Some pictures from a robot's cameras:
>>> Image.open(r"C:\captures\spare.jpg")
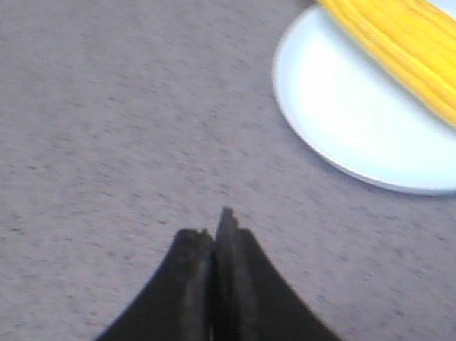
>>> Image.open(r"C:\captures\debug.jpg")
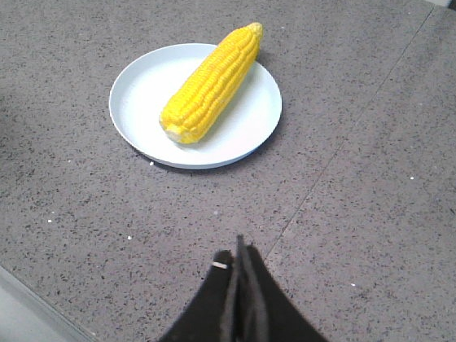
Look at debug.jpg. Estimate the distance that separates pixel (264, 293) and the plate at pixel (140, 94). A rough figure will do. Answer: The straight-line distance between pixel (264, 293) and the plate at pixel (140, 94) is 0.40 meters.
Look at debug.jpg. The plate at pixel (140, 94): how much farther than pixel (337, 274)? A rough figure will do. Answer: The camera's distance to the plate at pixel (140, 94) is greater than its distance to pixel (337, 274) by 0.11 meters.
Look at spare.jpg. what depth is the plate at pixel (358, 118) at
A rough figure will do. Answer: Relative to the camera, the plate at pixel (358, 118) sits at a depth of 0.39 meters.
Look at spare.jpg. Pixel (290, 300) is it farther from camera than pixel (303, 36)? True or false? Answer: false
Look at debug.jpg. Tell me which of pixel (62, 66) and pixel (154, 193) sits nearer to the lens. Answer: Between pixel (62, 66) and pixel (154, 193), the one closer to the camera is pixel (154, 193).
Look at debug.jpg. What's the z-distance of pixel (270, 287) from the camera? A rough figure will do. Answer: The distance from the camera to pixel (270, 287) is 0.09 meters.
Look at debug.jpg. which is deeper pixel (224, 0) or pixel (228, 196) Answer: Of pixel (224, 0) and pixel (228, 196), the one farther from the camera is pixel (224, 0).
